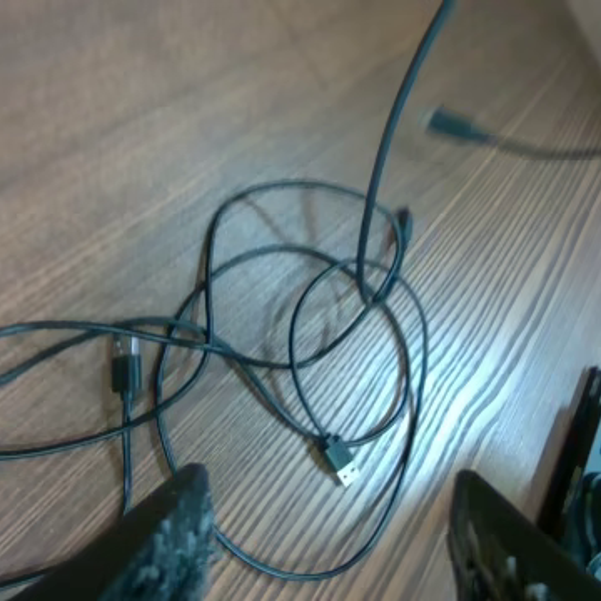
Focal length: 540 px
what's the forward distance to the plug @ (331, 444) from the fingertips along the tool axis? ~17.5 centimeters
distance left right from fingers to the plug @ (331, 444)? 0.4 centimeters to the left
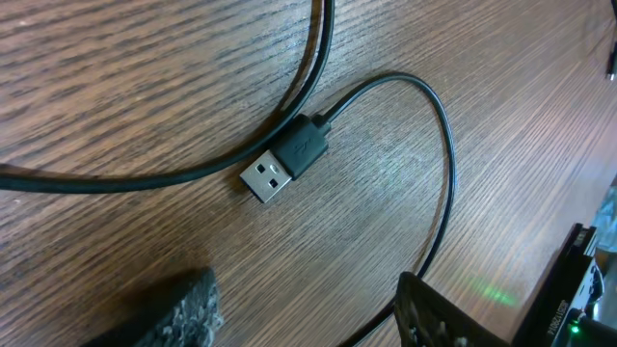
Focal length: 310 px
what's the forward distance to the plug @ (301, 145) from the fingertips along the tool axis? ~2.5 centimeters
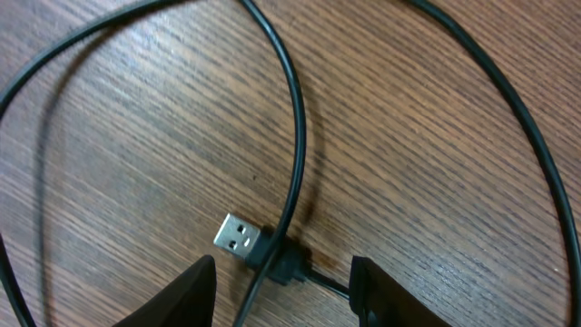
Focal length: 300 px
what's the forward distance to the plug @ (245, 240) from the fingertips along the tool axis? ~1.4 centimeters
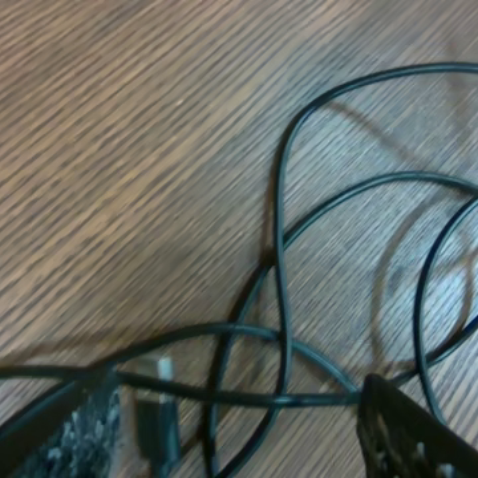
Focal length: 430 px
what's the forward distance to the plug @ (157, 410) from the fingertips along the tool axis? ~2.3 centimeters
